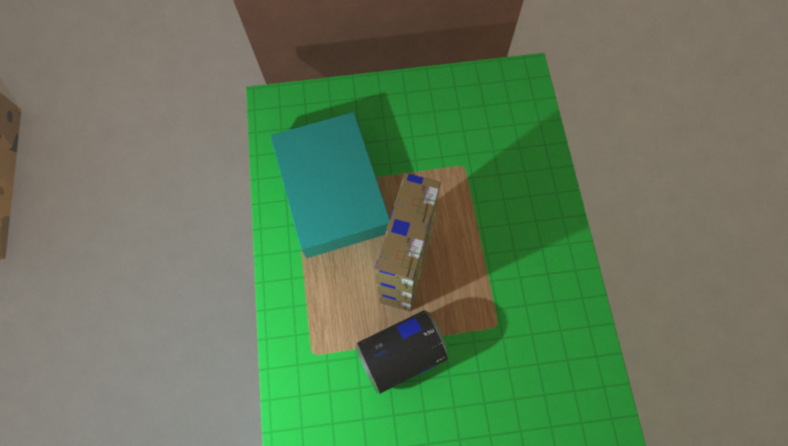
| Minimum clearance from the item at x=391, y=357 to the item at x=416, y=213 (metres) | 0.012 meters |
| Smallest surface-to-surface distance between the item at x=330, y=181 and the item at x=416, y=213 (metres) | 0.014 meters |
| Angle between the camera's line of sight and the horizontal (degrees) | 71° |
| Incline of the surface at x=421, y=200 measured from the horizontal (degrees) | 0° |
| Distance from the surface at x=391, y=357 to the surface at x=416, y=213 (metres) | 0.197 meters |
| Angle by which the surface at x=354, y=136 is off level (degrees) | 0° |
